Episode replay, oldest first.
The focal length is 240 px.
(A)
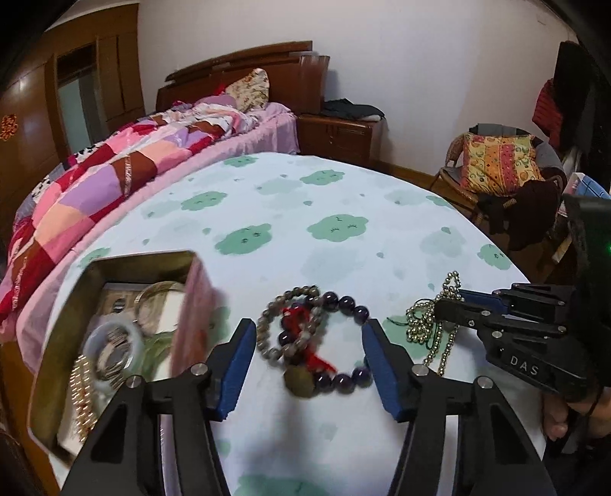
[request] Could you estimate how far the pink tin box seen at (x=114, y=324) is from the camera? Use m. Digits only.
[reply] 0.156
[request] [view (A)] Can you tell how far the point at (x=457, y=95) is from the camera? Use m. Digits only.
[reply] 1.092
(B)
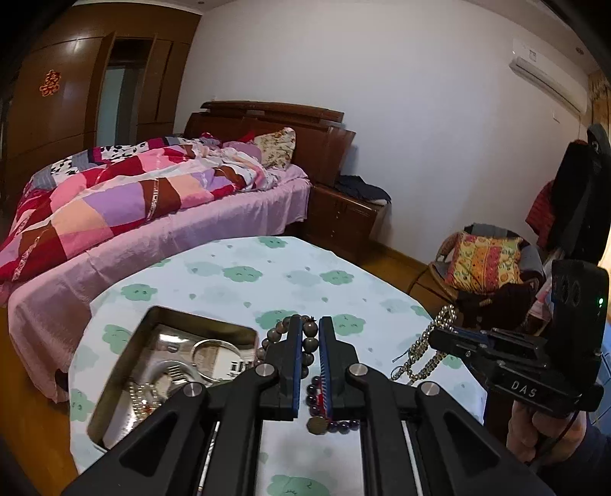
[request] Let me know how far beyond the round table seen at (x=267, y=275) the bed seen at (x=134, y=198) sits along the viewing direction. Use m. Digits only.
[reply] 0.267
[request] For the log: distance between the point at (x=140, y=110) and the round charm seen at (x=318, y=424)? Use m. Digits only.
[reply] 3.532
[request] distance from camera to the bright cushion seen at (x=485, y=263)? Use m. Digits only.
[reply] 0.914
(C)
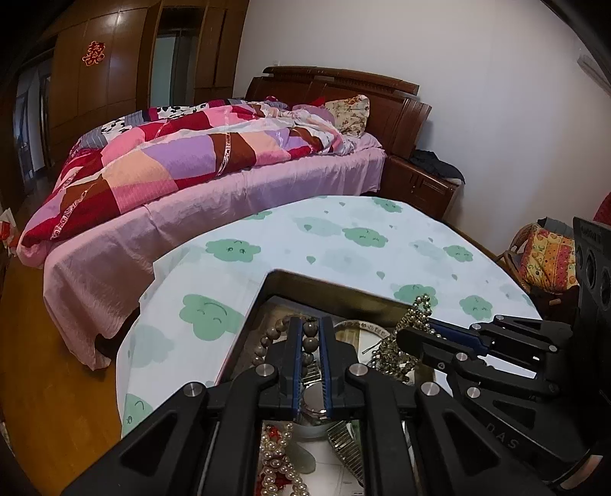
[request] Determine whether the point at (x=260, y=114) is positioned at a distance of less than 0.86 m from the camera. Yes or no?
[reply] No.
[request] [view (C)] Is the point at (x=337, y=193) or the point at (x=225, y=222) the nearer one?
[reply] point at (x=225, y=222)
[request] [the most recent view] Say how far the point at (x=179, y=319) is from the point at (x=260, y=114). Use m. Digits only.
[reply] 1.409
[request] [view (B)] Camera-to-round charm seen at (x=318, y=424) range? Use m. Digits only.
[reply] 0.214
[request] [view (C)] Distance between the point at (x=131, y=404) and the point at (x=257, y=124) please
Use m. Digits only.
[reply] 1.221
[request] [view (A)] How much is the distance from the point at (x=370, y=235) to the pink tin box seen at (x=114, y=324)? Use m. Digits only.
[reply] 0.282
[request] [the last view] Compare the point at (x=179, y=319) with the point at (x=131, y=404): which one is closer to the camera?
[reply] point at (x=131, y=404)
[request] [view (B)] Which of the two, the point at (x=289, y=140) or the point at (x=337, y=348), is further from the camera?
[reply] point at (x=289, y=140)
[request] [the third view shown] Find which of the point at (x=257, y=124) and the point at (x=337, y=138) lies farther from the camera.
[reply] point at (x=337, y=138)
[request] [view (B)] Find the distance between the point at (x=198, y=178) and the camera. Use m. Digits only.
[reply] 1.038
